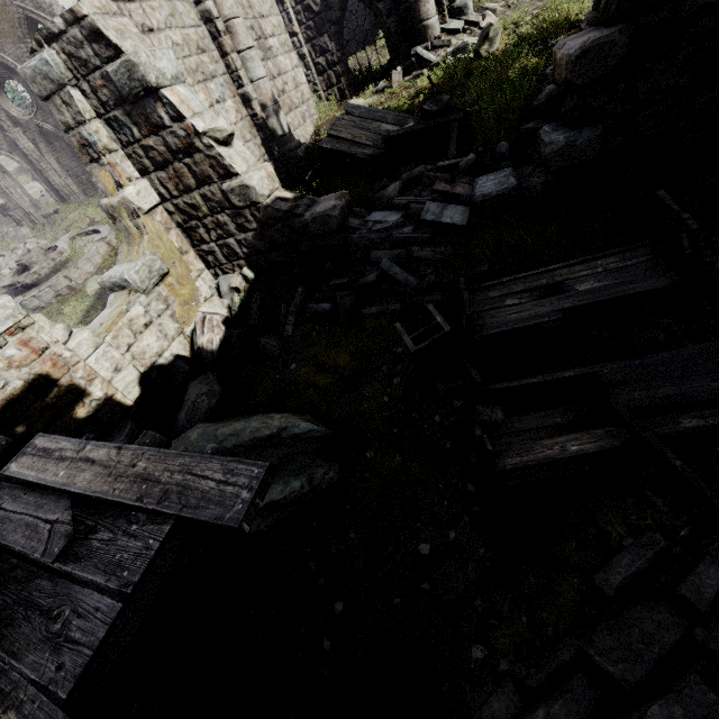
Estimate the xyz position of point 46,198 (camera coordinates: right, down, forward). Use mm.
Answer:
(-35030, -18050, 40250)

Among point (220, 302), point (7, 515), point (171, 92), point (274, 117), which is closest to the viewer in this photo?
point (7, 515)

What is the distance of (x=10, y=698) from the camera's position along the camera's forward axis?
63.1 inches

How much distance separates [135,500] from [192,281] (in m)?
5.92

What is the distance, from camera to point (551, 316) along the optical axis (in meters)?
4.11

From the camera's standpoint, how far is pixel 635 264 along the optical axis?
4082mm

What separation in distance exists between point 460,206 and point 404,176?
2437mm

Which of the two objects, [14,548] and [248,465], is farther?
[14,548]

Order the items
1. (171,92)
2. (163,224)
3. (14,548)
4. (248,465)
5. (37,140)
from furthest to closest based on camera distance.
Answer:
(37,140) > (163,224) > (171,92) > (14,548) > (248,465)

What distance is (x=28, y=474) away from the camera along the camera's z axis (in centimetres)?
269

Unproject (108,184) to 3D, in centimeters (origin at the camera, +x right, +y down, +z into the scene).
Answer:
(-427, -297, 611)

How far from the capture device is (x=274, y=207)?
638 centimetres

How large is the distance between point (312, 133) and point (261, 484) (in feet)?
46.4

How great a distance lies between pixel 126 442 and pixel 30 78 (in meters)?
5.73

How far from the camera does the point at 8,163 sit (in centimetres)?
6297

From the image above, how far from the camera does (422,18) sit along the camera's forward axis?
436 inches

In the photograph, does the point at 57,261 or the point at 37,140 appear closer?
the point at 57,261

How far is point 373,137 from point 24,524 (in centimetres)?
973

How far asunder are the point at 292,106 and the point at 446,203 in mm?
9257

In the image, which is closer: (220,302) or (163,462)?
(163,462)

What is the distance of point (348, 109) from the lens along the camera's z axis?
31.0ft

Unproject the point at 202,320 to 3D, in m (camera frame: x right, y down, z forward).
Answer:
(-2.83, -0.70, 6.49)

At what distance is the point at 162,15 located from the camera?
7.32 metres
